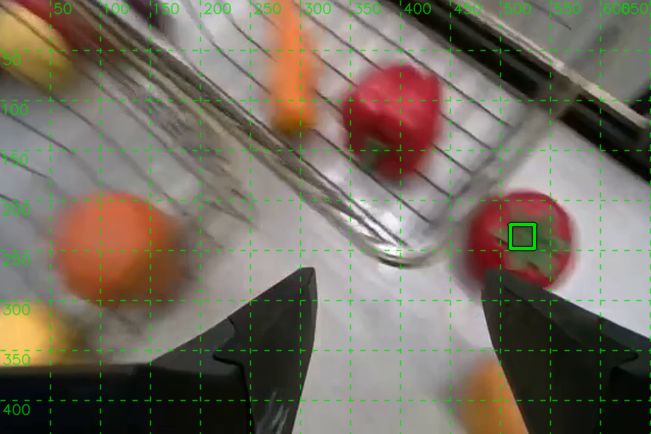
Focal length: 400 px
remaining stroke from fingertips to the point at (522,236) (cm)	12.2
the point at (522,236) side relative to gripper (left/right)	right
